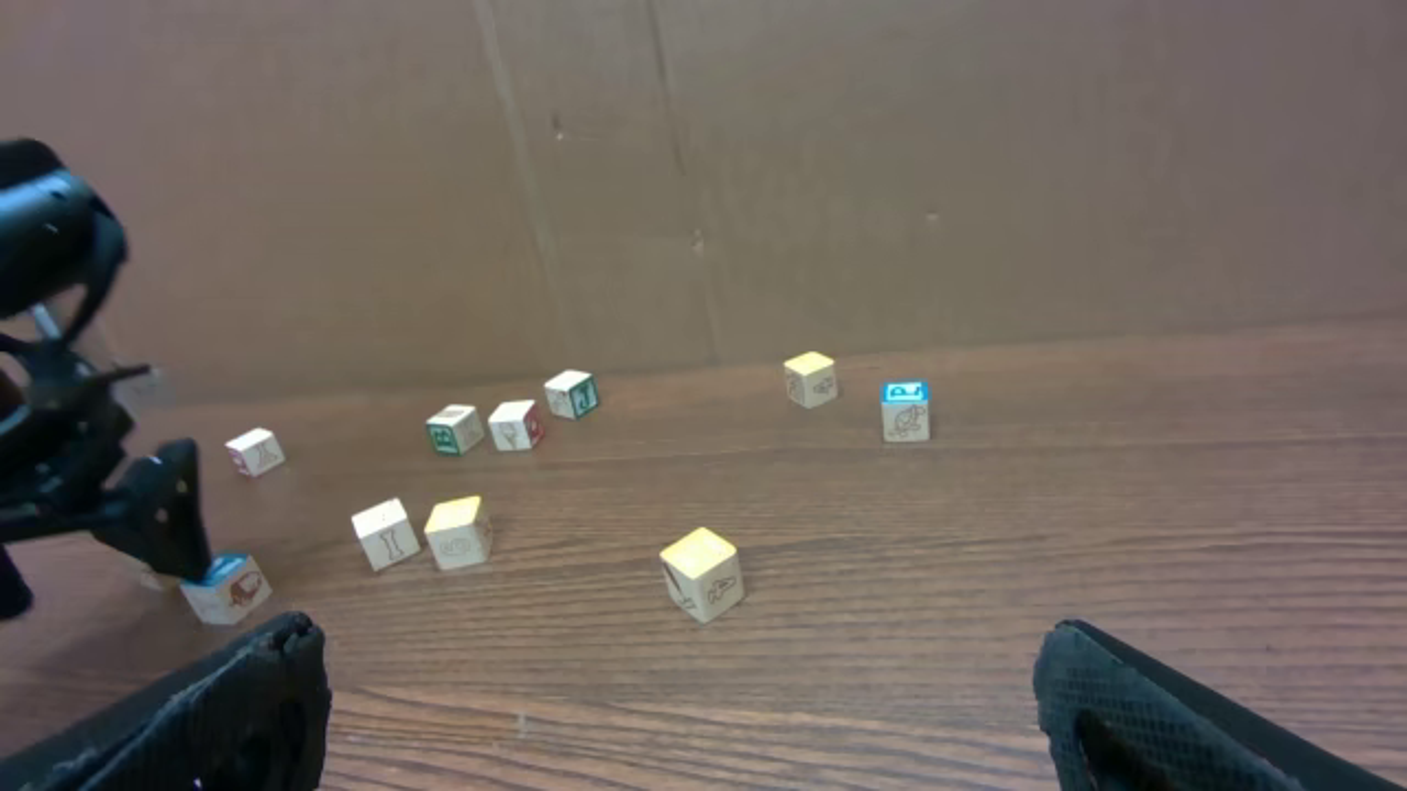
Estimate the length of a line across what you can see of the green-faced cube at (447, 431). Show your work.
True span ≈ 4.2 cm
Opposite edges: (429, 438), (479, 421)
Span in pixels = √((479 − 429)² + (438 − 421)²) = 53 px
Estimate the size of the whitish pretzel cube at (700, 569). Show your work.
True span ≈ 4.1 cm
Opposite edges: (682, 540), (726, 609)
Span in pixels = √((726 − 682)² + (609 − 540)²) = 82 px
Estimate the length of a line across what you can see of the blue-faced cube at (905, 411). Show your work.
True span ≈ 3.9 cm
Opposite edges: (905, 381), (905, 440)
Span in pixels = 440 − 381 = 59 px
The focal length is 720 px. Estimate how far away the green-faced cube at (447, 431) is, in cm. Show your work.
Distance from the camera = focal length × true span / span in pixels = 720 × 4.2 / 53 = 57.1 cm
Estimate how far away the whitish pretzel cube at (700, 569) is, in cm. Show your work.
Distance from the camera = focal length × true span / span in pixels = 720 × 4.1 / 82 = 36.0 cm
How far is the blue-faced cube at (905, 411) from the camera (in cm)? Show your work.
Distance from the camera = focal length × true span / span in pixels = 720 × 3.9 / 59 = 47.6 cm
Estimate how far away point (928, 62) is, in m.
0.501
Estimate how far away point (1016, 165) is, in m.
0.519
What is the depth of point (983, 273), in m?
0.560
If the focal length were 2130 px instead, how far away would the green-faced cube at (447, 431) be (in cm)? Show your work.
Distance from the camera = focal length × true span / span in pixels = 2130 × 4.2 / 53 = 168.8 cm
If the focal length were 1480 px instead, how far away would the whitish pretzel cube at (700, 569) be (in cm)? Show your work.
Distance from the camera = focal length × true span / span in pixels = 1480 × 4.1 / 82 = 74.0 cm
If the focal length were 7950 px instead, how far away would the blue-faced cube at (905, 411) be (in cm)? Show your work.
Distance from the camera = focal length × true span / span in pixels = 7950 × 3.9 / 59 = 525.5 cm
